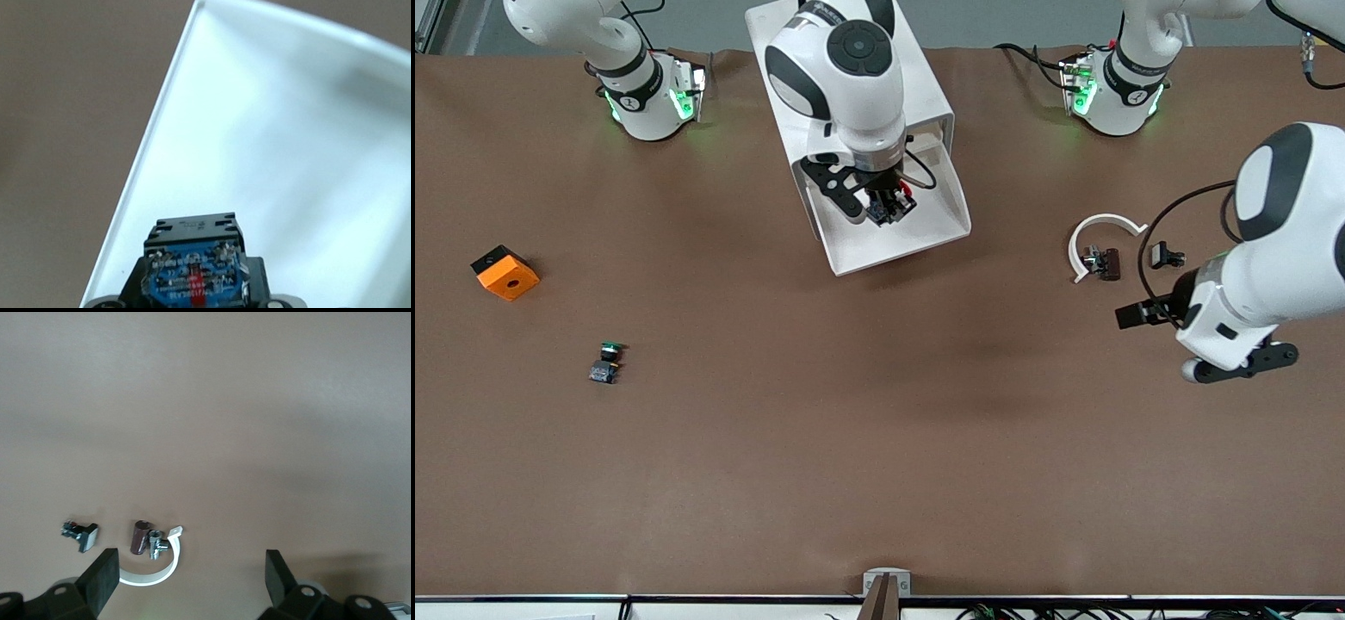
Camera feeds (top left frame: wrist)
[INFO] the red button at x=195, y=276 distance from viewpoint: 0.13 meters
[INFO] the surface at x=123, y=304 vs the surface at x=13, y=174 closest: The surface at x=123, y=304
[INFO] dist the surface at x=155, y=40 to the red button at x=195, y=276: 0.28 meters
[INFO] distant one of the surface at x=155, y=40, the surface at x=239, y=201: The surface at x=155, y=40
[INFO] camera range to the surface at x=103, y=276: 0.25 meters
[INFO] spatial distance the surface at x=123, y=304 to the surface at x=103, y=276: 0.14 meters
[INFO] distance from camera to the surface at x=323, y=111: 0.23 meters
